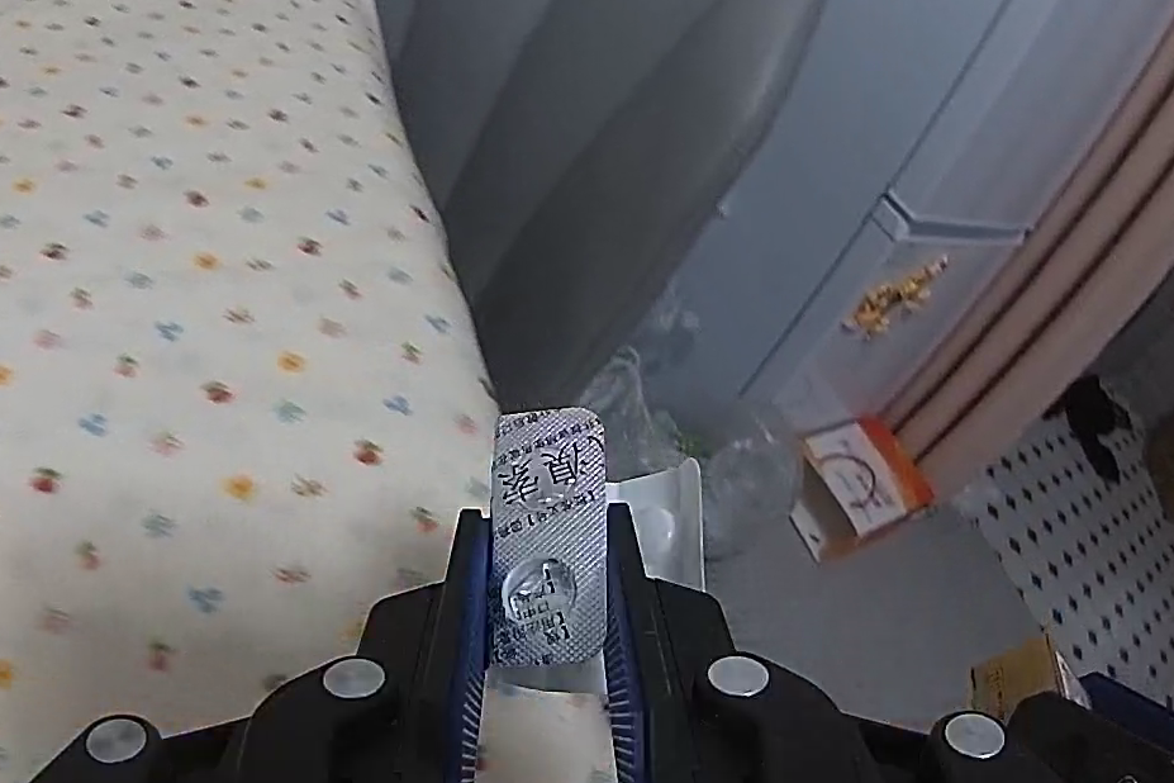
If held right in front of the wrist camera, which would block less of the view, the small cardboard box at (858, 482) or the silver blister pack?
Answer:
the silver blister pack
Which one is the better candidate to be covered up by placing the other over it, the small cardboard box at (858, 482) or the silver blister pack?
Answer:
the silver blister pack
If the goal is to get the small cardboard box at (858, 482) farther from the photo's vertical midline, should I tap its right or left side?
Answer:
left
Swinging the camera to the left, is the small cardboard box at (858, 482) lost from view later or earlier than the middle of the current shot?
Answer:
earlier
